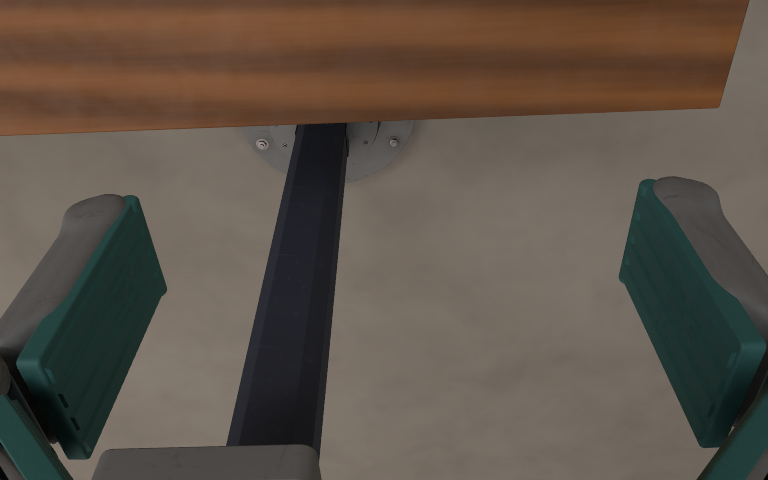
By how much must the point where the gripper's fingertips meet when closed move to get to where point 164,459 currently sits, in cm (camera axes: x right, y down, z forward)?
(-15.3, 15.4, 32.6)

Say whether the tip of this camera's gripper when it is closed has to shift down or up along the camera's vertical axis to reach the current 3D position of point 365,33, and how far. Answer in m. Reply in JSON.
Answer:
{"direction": "up", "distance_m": 0.158}

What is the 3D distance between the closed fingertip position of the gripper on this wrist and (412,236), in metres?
1.424

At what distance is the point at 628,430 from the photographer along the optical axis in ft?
6.552

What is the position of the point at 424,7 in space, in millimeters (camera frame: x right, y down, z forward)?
(31, -175, 503)

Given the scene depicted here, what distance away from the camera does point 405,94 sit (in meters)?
0.545

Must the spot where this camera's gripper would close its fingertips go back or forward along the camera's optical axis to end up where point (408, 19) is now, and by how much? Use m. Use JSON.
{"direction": "forward", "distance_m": 0.372}

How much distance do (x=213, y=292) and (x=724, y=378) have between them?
164.4 centimetres

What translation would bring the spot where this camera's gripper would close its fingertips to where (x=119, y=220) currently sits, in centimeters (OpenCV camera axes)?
(-5.0, -0.2, -1.3)

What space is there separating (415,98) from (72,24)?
272mm

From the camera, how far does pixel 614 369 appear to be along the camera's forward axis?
1.834 m

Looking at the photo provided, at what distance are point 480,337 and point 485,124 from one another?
0.626 metres

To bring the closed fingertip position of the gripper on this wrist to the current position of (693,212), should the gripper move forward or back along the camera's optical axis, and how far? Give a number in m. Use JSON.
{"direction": "back", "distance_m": 0.020}

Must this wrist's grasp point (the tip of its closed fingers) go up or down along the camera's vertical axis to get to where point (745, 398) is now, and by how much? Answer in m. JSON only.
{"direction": "down", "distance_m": 0.026}

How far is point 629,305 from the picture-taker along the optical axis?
1690mm

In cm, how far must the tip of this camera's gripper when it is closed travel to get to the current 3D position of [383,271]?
148.9

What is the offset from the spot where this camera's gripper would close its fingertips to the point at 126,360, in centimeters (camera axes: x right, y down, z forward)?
(-4.8, 2.3, -1.4)

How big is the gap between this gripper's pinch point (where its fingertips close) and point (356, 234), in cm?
142.1

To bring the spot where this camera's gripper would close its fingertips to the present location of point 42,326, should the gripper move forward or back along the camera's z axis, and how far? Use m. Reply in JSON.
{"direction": "back", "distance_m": 0.035}

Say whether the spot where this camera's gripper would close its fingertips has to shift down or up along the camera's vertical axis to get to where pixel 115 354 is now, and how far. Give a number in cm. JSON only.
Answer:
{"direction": "down", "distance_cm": 2.2}
